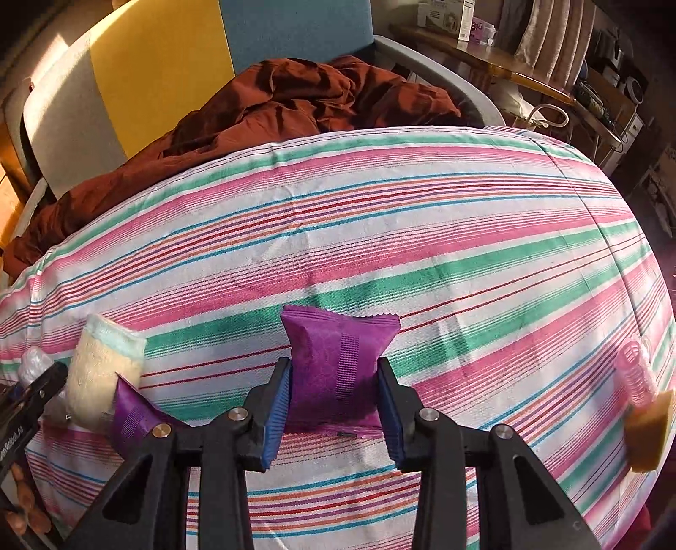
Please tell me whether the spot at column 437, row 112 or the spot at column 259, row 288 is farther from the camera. spot at column 437, row 112
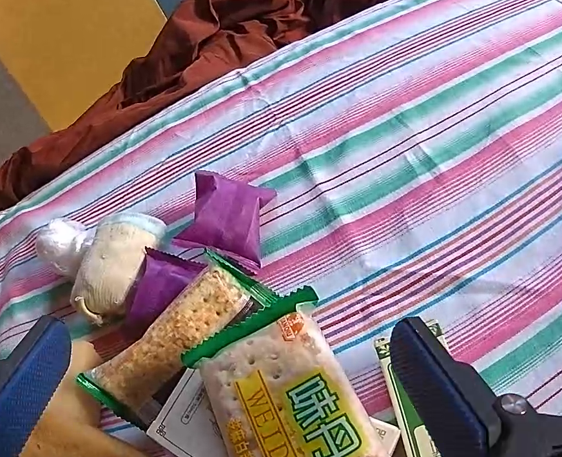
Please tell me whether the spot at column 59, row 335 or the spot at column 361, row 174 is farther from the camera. spot at column 361, row 174
